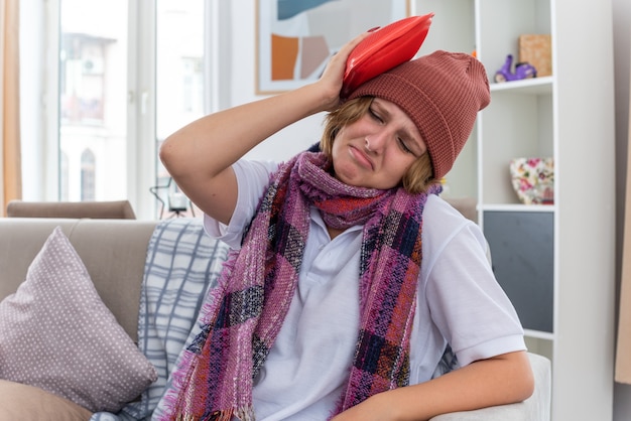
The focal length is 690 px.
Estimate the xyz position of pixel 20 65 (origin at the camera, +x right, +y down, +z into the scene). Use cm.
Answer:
(-178, -87, 419)

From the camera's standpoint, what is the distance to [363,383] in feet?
3.87

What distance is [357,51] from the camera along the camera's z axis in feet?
4.16

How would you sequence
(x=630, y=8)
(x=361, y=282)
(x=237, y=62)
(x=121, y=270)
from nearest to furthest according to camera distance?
(x=361, y=282) < (x=121, y=270) < (x=630, y=8) < (x=237, y=62)

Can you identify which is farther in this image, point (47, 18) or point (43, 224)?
point (47, 18)

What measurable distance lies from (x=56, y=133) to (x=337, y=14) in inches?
79.4

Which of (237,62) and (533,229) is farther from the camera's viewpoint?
(237,62)

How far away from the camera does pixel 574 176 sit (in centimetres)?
227

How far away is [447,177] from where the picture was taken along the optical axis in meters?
2.75

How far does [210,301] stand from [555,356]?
4.37 ft

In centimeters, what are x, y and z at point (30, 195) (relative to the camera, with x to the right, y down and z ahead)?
(-178, -9, 432)

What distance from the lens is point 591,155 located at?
231 centimetres

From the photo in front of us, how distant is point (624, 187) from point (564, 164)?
15.0 inches

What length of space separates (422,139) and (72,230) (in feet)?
4.27

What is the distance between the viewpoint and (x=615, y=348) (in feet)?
7.91

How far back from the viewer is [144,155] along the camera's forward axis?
4.23m

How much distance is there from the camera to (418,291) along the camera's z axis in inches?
49.3

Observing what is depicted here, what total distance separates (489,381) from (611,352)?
1.49m

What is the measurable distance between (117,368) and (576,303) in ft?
4.78

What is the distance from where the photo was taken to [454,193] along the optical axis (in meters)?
2.78

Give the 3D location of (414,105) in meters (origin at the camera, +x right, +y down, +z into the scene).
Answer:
(0.17, -0.19, 1.22)

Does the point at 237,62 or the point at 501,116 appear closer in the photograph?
the point at 501,116

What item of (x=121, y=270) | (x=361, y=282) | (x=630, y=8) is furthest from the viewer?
(x=630, y=8)
